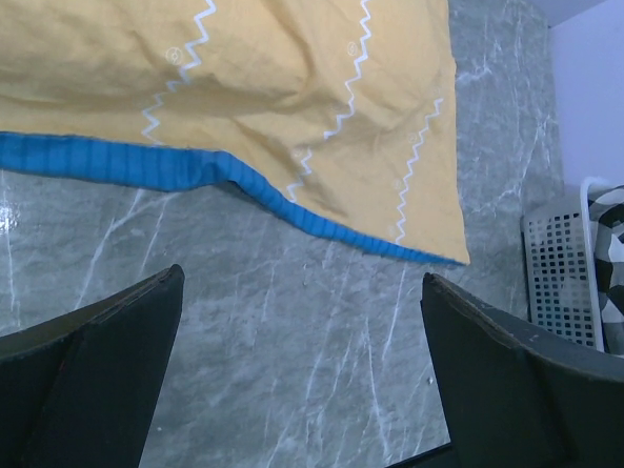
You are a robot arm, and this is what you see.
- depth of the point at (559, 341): 3.4in
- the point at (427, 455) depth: 17.5in
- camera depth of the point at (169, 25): 9.6in
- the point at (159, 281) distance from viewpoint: 5.1in
